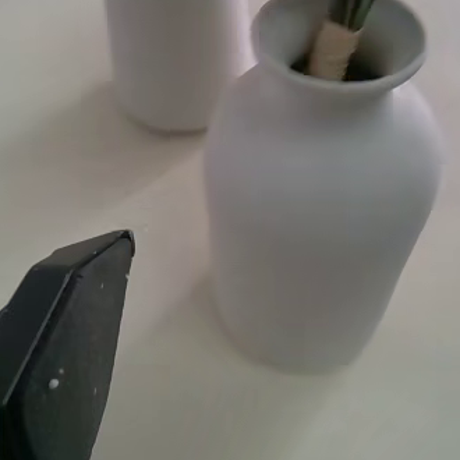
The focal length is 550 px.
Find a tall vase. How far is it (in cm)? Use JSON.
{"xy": [322, 167], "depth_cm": 15.7}
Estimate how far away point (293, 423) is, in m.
0.22
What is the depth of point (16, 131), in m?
0.32
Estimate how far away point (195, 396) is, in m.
0.23
